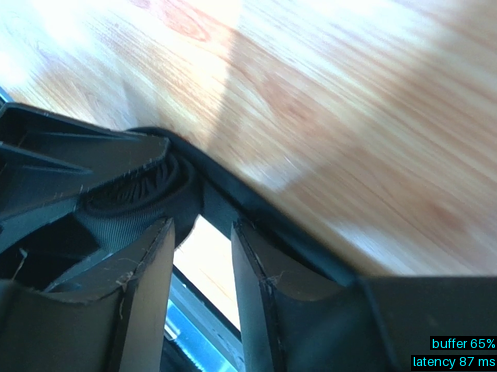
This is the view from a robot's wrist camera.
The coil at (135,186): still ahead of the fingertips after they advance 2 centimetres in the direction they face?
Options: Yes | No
No
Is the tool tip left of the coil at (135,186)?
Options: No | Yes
No
